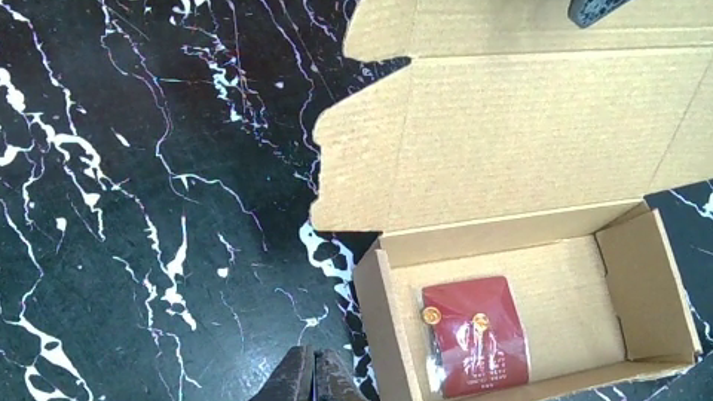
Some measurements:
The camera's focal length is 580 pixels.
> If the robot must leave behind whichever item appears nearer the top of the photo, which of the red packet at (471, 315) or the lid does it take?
the red packet
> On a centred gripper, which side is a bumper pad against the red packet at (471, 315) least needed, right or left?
left
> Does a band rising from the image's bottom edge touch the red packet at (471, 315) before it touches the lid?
yes
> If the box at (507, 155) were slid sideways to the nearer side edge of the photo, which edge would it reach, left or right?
right
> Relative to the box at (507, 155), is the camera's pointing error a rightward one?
no
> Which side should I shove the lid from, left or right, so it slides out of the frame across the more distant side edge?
right
